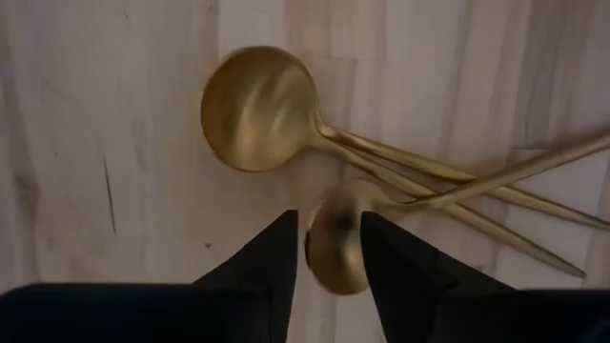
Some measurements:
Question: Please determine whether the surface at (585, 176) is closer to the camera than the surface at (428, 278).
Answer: no

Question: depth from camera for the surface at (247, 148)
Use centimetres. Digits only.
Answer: 8.7

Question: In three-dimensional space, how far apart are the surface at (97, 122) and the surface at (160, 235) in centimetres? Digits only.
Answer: 4.2

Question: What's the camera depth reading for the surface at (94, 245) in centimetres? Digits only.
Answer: 10.5

